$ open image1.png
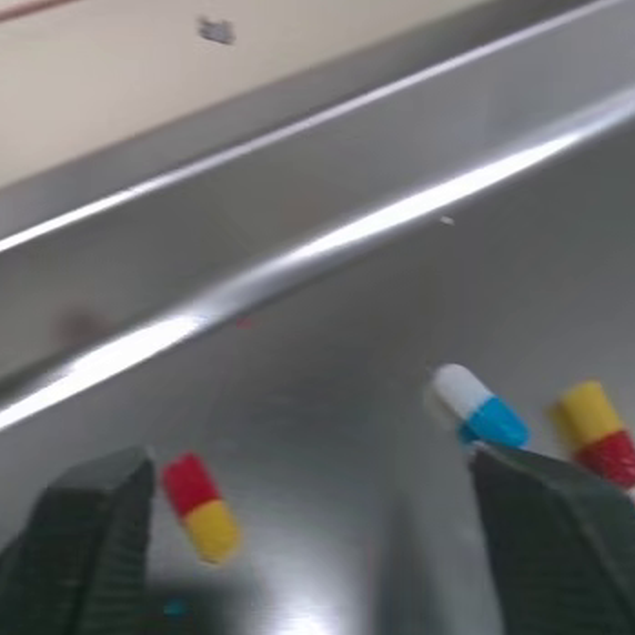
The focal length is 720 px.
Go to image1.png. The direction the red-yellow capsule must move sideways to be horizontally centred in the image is right.
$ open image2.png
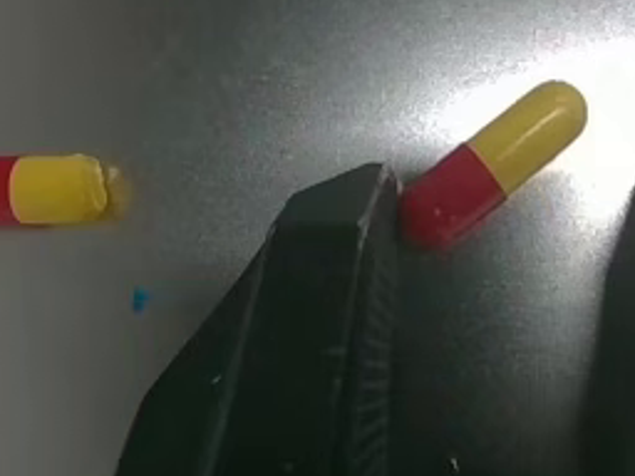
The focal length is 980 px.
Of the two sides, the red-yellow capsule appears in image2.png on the right.
